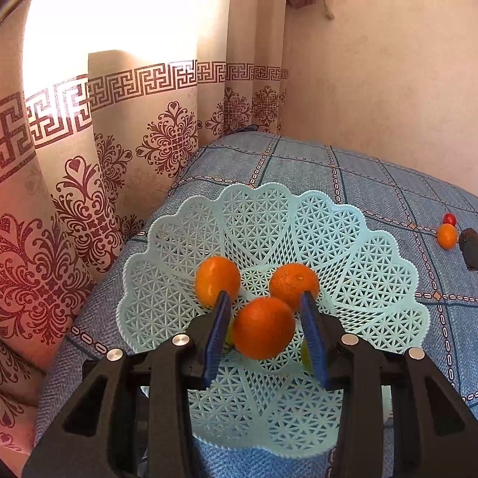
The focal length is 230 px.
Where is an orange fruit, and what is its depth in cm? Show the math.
Position in the image: (217, 274)
Endpoints: (195, 281), (240, 281)
Apparent size = 240 - 195 = 45 px
Actual size ≈ 3.4 cm
Depth = focal length · actual size / apparent size = 230 · 3.4 / 45 = 17.4 cm
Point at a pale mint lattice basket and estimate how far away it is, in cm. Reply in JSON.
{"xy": [270, 405], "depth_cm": 11.3}
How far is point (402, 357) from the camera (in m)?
0.07
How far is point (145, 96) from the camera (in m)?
0.26
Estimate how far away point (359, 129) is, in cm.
95.3
